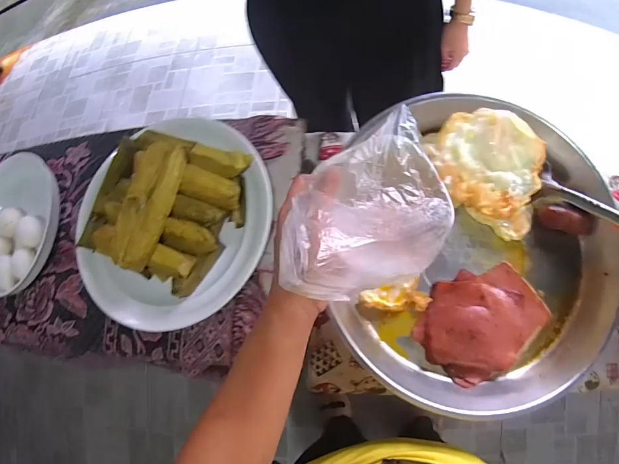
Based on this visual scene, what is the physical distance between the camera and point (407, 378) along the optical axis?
1.415ft

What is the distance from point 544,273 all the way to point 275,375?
1.187ft

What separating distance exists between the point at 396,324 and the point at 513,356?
0.15 metres

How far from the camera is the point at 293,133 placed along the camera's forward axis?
1.678ft

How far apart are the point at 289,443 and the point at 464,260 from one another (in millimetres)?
955

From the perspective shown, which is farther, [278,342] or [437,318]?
[437,318]

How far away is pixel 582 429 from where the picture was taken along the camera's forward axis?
1.10 meters

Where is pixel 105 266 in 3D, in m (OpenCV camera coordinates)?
(-0.261, 0.034, 0.477)

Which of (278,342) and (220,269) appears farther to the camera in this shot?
(220,269)

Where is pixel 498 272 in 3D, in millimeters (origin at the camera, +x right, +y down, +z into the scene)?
(228, 45, 458)

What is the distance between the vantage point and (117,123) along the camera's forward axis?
62.37 inches

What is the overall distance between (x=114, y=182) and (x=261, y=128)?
7.74 inches

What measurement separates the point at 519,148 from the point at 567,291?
279 mm

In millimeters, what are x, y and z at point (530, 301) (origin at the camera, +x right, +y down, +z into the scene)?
(269, 79, 442)

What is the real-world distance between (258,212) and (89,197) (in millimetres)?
233

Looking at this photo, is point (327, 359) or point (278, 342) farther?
point (327, 359)

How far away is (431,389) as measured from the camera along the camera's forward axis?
421mm

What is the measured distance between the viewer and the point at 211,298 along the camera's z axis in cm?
44.8

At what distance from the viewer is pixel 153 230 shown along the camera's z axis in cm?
42.5

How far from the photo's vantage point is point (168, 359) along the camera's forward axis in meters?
0.46

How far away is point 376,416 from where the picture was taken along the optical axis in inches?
45.51
